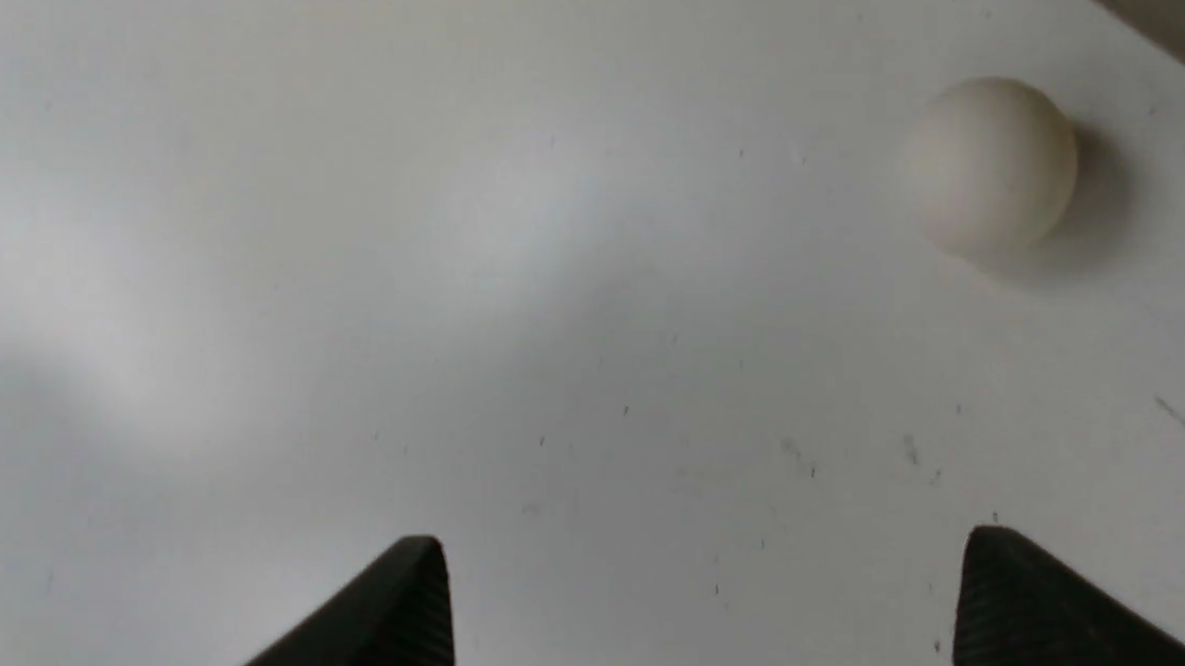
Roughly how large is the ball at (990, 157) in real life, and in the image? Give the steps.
True size: about 4.1 cm
Edge pixels: (974, 80), (1010, 251)
Size in pixels = sqrt((1010 - 974)^2 + (251 - 80)^2) = 175 px
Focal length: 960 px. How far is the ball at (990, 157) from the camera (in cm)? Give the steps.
Depth = focal length * true size / size in pixels = 960 * 4.1 / 175 = 22.5 cm
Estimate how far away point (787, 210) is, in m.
0.27
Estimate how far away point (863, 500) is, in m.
0.26
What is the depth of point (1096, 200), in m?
0.24
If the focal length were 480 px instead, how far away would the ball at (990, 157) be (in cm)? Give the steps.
Depth = focal length * true size / size in pixels = 480 * 4.1 / 175 = 11.2 cm
